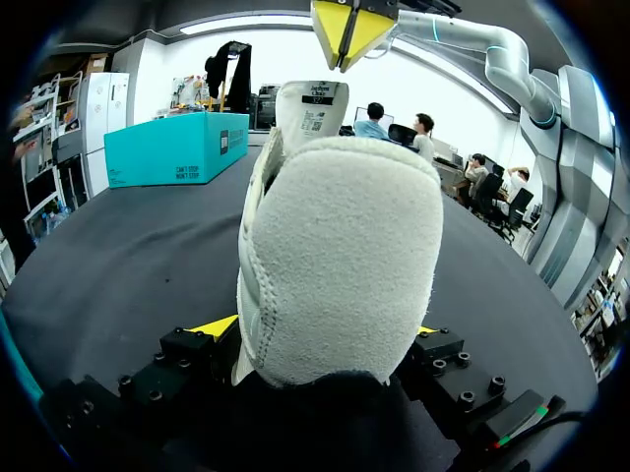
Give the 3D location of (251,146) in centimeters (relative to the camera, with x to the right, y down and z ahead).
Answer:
(-26.9, -41.4, 81.1)

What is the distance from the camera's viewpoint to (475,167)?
2.41m

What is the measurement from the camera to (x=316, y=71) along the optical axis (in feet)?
7.46

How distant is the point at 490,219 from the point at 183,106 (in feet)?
17.38

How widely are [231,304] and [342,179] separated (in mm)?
130

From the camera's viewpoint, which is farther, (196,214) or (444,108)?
(444,108)

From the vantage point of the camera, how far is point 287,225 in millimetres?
52

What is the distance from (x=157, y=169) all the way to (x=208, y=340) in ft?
1.35

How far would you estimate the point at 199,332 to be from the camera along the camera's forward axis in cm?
7.0

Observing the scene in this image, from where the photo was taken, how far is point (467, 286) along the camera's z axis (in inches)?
7.46

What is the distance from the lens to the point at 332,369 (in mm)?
54

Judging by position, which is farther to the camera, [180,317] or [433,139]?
[433,139]

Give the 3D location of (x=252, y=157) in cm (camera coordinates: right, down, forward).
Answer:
(-18.7, -25.6, 58.5)

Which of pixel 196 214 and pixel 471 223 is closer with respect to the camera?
pixel 196 214

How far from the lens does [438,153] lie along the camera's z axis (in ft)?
9.28

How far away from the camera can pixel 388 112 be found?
8.565ft

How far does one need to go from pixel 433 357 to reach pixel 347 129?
2802 mm

